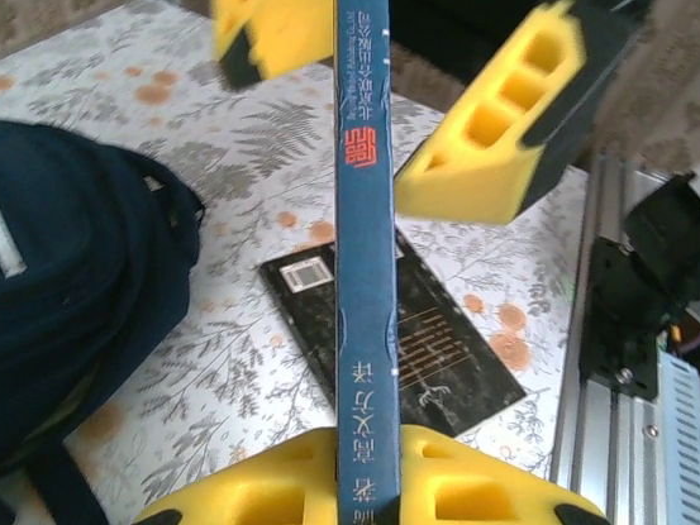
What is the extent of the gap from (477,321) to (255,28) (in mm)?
361

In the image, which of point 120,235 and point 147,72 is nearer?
point 120,235

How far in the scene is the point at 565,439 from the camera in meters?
0.393

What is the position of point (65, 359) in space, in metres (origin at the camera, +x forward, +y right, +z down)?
(0.303, -0.176, 0.060)

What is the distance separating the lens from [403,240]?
19.23 inches

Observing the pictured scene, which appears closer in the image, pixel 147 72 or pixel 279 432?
pixel 279 432

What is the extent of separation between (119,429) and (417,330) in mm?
239

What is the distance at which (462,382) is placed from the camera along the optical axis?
394mm

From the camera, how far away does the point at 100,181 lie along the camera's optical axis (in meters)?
0.385

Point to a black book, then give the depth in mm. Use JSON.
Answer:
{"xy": [442, 358], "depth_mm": 406}

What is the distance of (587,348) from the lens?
1.479 ft

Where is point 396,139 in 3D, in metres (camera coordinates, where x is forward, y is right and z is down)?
(0.630, 0.060, -0.156)

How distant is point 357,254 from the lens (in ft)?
0.237

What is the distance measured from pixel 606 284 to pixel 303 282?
0.303 meters

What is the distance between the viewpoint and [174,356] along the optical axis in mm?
381

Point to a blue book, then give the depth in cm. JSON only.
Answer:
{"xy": [363, 222], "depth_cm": 7.3}

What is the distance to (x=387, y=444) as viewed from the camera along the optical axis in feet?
0.216

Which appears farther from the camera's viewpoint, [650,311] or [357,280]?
[650,311]

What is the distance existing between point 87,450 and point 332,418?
0.550 ft
